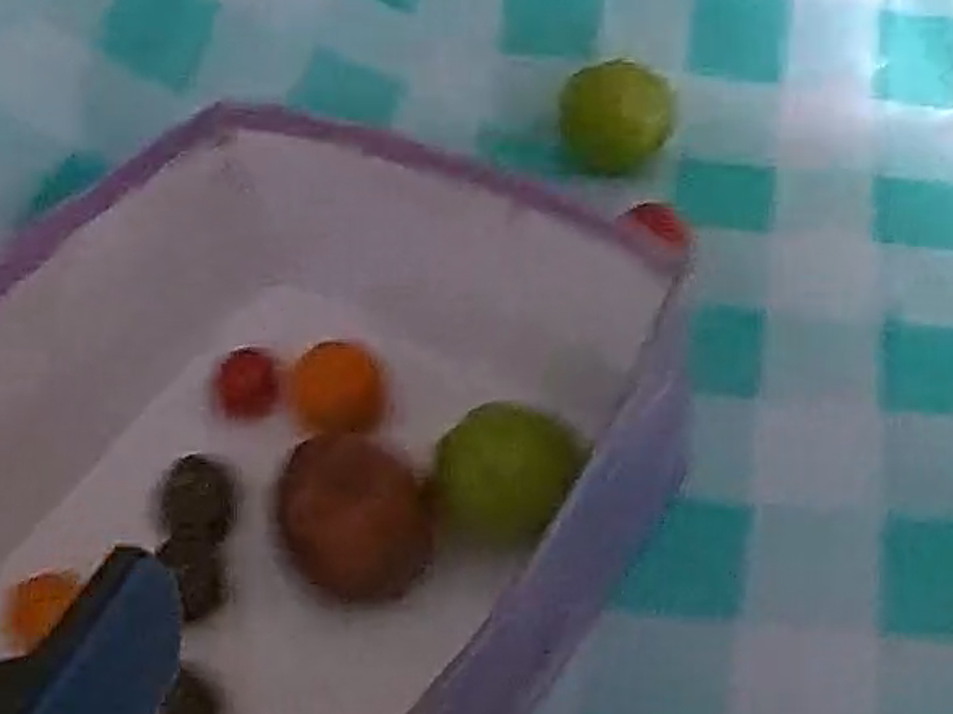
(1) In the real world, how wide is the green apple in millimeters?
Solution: 65 mm
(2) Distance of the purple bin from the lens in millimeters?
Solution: 311 mm
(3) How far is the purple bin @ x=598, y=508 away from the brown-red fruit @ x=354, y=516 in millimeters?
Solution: 101 mm
